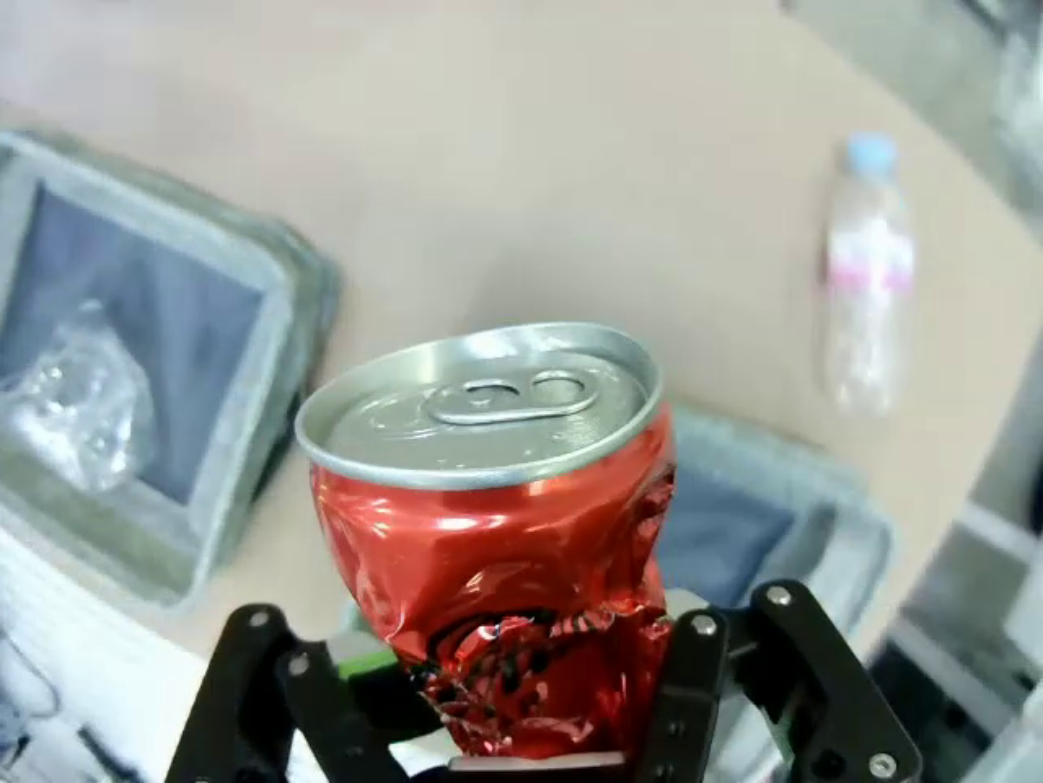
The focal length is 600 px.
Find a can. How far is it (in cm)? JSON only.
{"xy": [494, 465], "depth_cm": 10.0}
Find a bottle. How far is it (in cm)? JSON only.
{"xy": [871, 252], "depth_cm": 29.7}
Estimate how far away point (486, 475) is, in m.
0.098
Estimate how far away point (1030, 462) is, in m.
1.277
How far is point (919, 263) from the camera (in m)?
0.344
